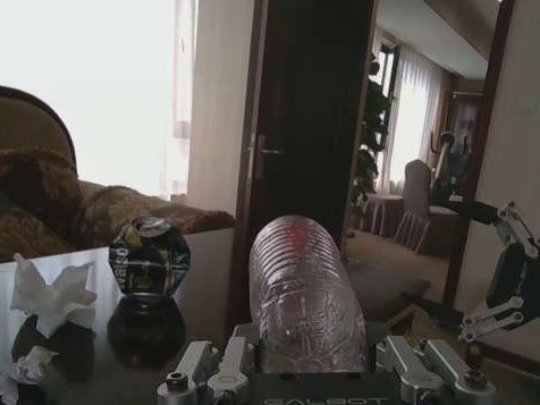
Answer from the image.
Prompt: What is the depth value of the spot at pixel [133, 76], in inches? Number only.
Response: 110.1

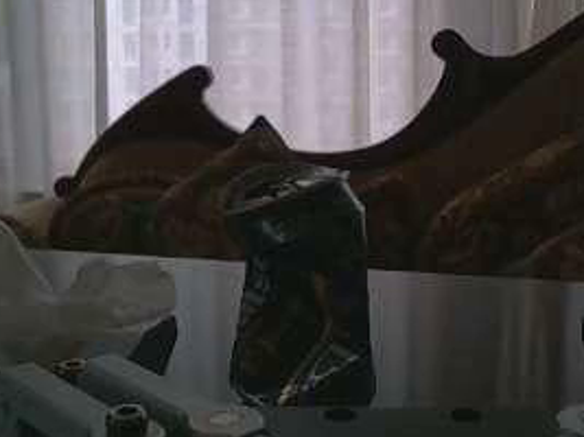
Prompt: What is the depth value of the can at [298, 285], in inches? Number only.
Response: 13.3

